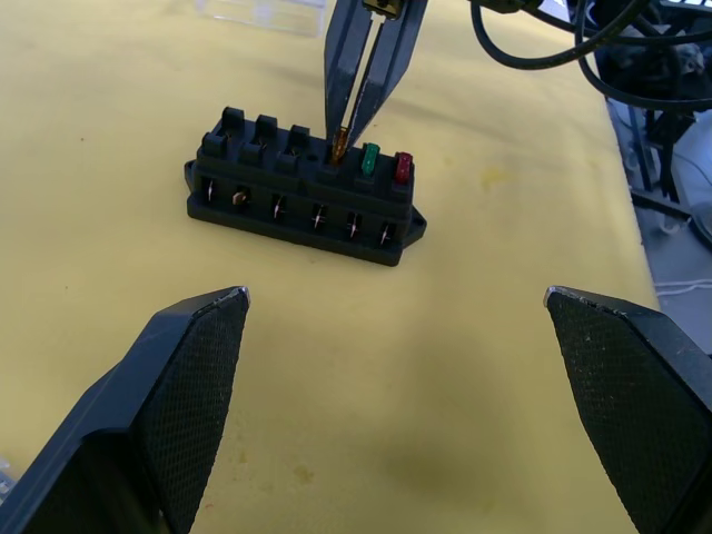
Input: What depth does the camera see the point at (328, 500) at? In cm, please. Roughly is fine. Reply in plain English.
Output: Seen from the camera, the point at (328, 500) lies at a depth of 13 cm.
Input: is the point at (196, 383) nearer to camera compared to the point at (181, 237)
Reply YES or NO.
Output: YES
Input: Depth estimate for the point at (488, 205), please. In cm, please. Roughly is fine. Reply in plain English.
Output: The point at (488, 205) sits 23 cm from the camera.
Input: What is the distance between the camera and the point at (195, 456)? In cm, please. Roughly is fine. Reply in plain English.
Output: Along the camera's viewing axis, the point at (195, 456) is 7 cm out.
Input: From where the camera stands, is the point at (323, 309) or the point at (616, 472) closer? Reply in plain English.
Output: Checking the point at (323, 309) against the point at (616, 472), the one with less depth is the point at (616, 472).
Input: Tell me how far it is between the point at (196, 383) and the point at (323, 309). In cm, please. Roughly is fine. Reply in plain English.
Output: A string stretched from the point at (196, 383) to the point at (323, 309) would measure 10 cm.
Input: Please give distance of the point at (616, 472) from the point at (328, 500). In cm, please. Roughly is fine. Reply in plain English.
Output: A string stretched from the point at (616, 472) to the point at (328, 500) would measure 8 cm.
